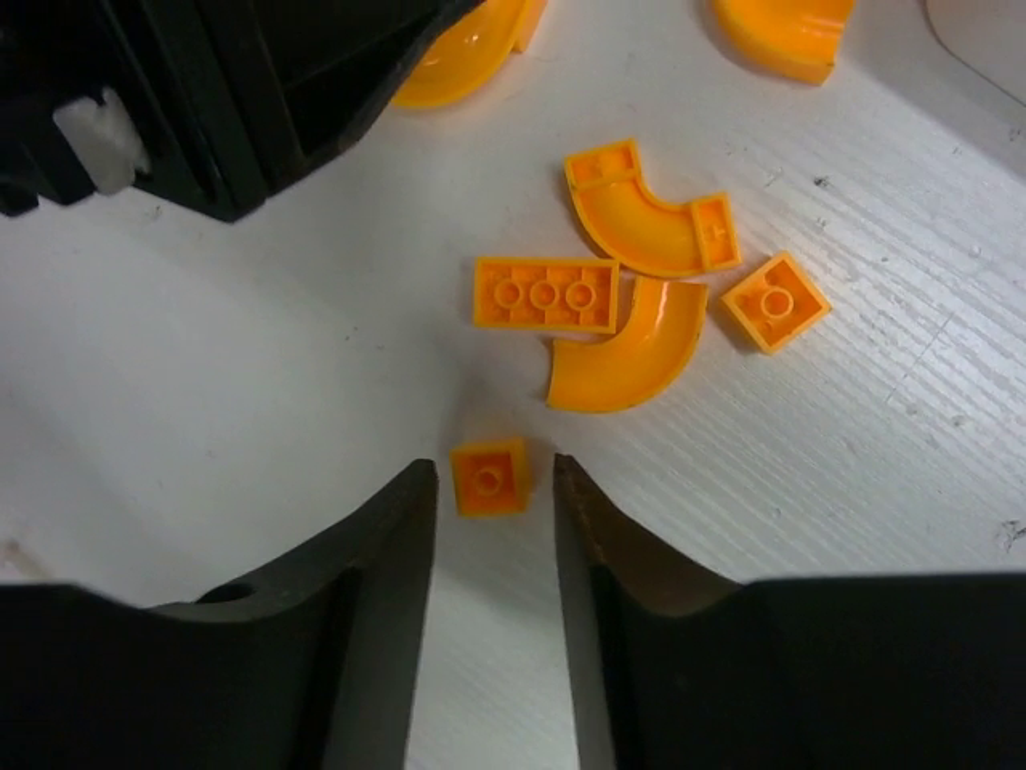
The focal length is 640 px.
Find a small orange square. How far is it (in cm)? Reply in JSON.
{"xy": [778, 303], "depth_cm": 13.2}
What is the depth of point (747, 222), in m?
0.138
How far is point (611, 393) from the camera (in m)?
0.143
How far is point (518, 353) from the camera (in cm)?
15.1
